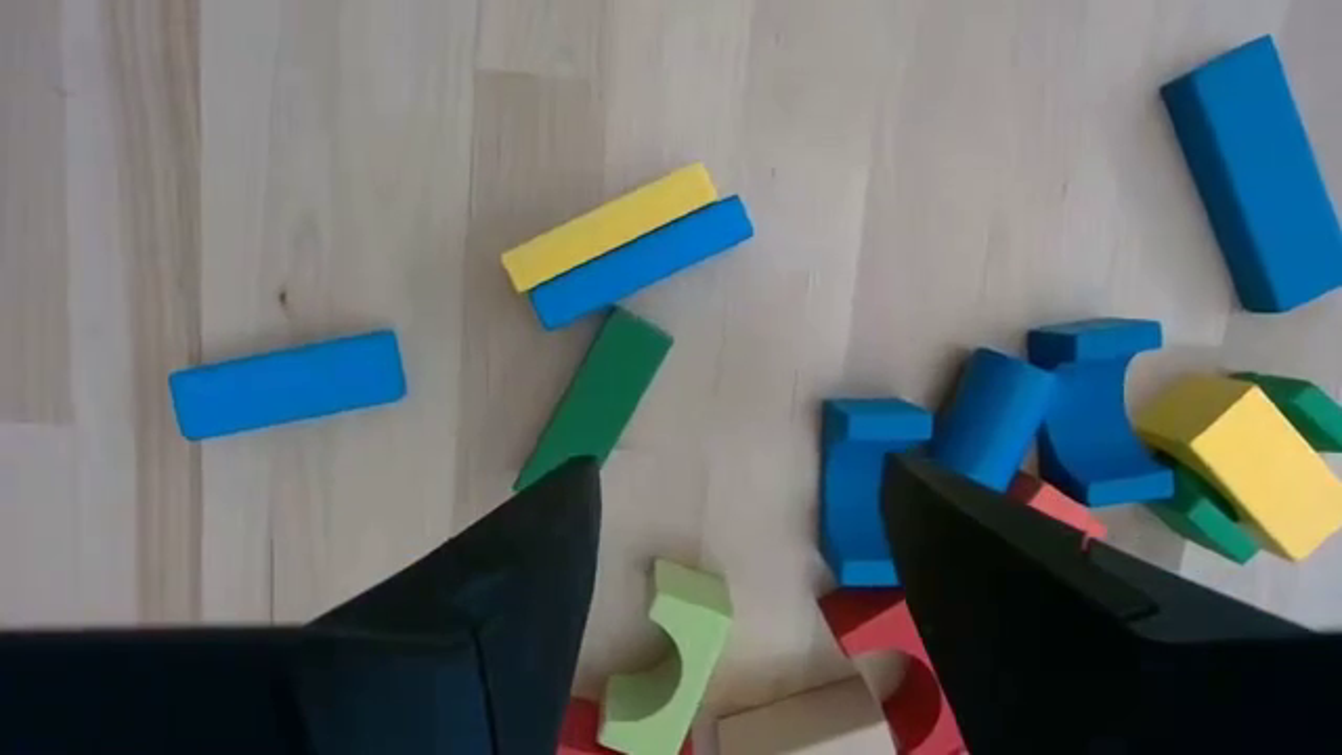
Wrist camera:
**Question:** After a 90-degree counterclockwise rotation of the image, is the blue bar located at column 309, row 380 positioned above or below the green bar located at column 613, row 378? Format: JSON
**Answer:** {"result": "below"}

**Question:** From this camera angle, which side of the green bar located at column 613, row 378 should you search to find the blue bar located at column 309, row 380: left or right? Format: JSON
**Answer:** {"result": "left"}

